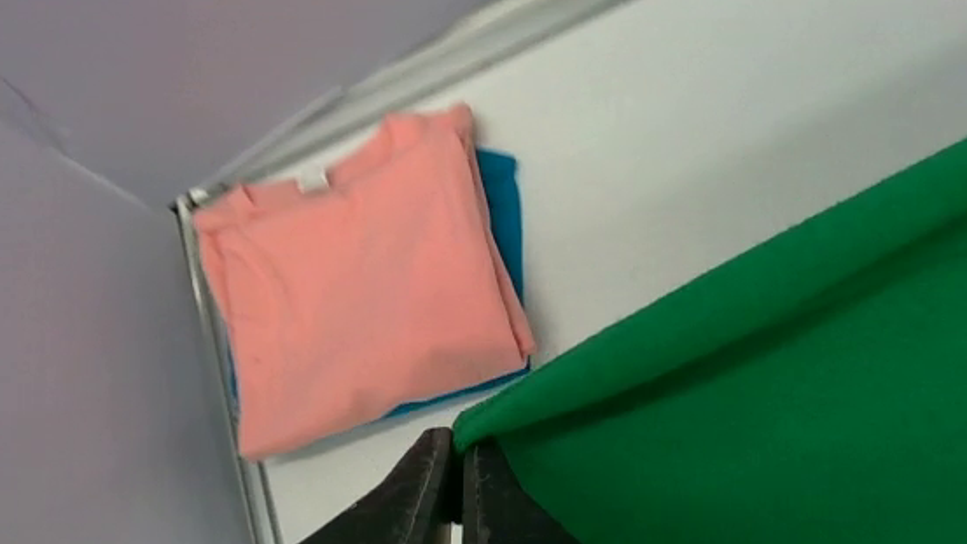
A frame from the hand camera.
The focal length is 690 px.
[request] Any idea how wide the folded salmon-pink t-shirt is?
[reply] I'd put it at 10 in.
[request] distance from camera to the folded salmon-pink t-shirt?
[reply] Close to 20 in.
